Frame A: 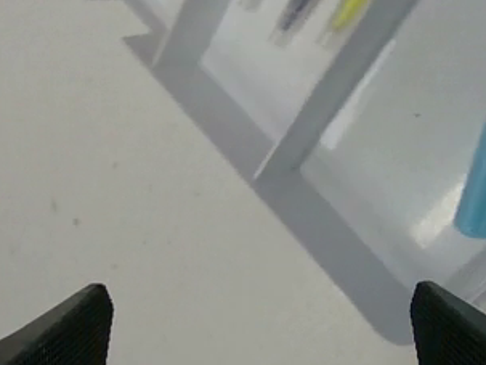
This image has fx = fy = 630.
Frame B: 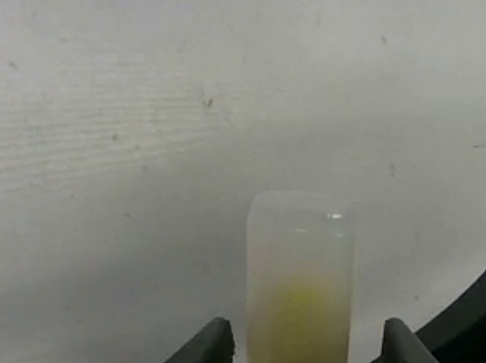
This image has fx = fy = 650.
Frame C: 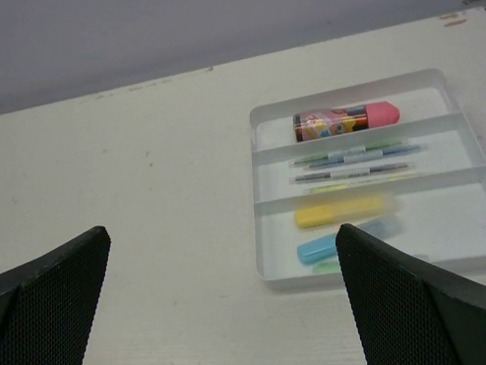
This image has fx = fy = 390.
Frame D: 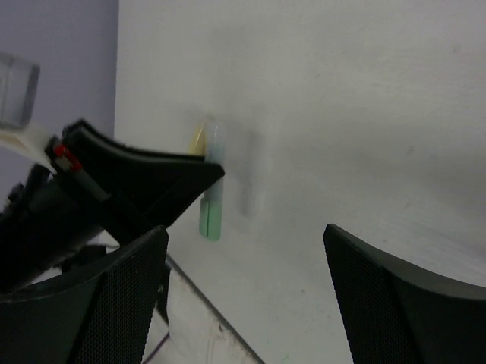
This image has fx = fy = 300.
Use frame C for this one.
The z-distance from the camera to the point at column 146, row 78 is 74.3 centimetres.
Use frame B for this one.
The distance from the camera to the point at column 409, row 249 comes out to 32.3 centimetres.
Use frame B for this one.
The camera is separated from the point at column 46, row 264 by 25.2 centimetres.
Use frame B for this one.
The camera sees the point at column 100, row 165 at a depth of 26.4 centimetres.
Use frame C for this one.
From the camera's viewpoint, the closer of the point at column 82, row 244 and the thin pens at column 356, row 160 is the point at column 82, row 244.
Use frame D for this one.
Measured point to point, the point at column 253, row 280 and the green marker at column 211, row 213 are 10.0 centimetres apart.
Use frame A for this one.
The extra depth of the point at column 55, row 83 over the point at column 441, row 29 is 18.7 centimetres.
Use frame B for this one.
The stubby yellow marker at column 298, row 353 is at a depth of 13.8 centimetres.
